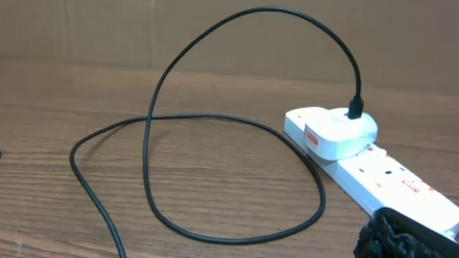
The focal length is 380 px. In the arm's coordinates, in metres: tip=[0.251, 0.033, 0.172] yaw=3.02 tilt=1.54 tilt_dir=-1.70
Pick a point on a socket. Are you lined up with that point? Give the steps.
Socket: pixel (397, 187)
Where the gripper would land if lowered vertically: below the picture
Offset right in the picture ~ 0.194 m
Offset up in the picture ~ 0.201 m
Picture right, in the arm's axes = (cos(yaw), sin(yaw)) = (cos(3.02), sin(3.02)) = (-0.993, 0.121)
Picture up, in the arm's axes = (-sin(yaw), cos(yaw)) = (-0.121, -0.993)
Move = offset right * picture right + offset up * picture up = 0.194 * (-0.993, 0.121) + 0.201 * (-0.121, -0.993) = (-0.217, -0.176) m
Goal = tip + move = (0.251, 0.033) + (-0.217, -0.176) = (0.034, -0.143) m
Length of the move = sqrt((-0.217)**2 + (-0.176)**2) = 0.279 m
Lined up (within 0.02 m)? 0.279 >= 0.02, so no
